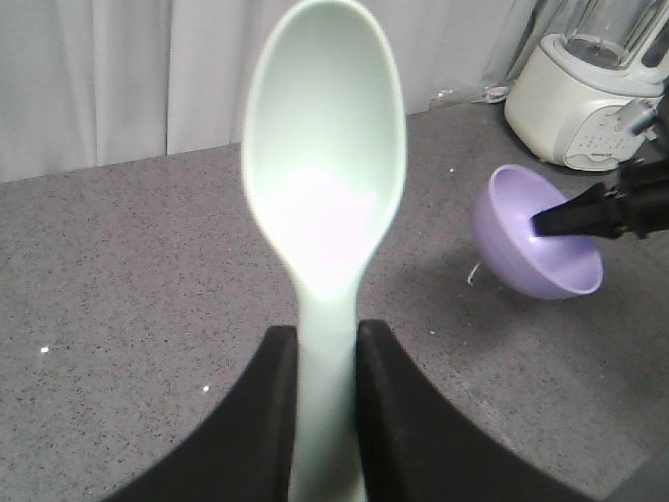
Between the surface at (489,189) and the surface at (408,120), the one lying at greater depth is the surface at (408,120).
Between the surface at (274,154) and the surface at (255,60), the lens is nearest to the surface at (274,154).
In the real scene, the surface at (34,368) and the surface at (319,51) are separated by four hundred ninety-nine millimetres, point to point.
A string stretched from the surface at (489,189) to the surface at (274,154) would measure four hundred eight millimetres.
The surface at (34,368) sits five hundred fourteen millimetres from the camera.
